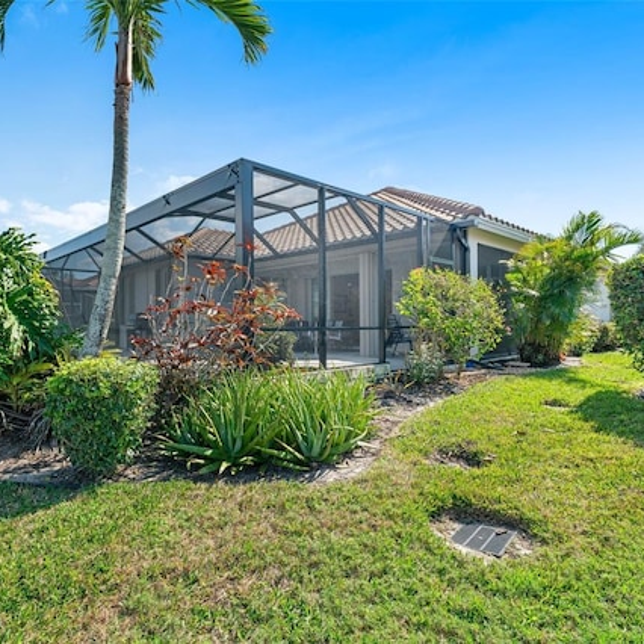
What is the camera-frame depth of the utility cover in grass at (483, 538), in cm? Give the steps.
Opposite edges: (455, 531), (509, 544)
Physical size across the line of sight ≈ 34.7 cm
Size in pixels = √((509 − 455)² + (544 − 531)²) = 56 px
Focal length ≈ 420 px
Distance = focal length × physical size ÷ size in pixels = 420 × 34.7 ÷ 56 = 260.3 cm
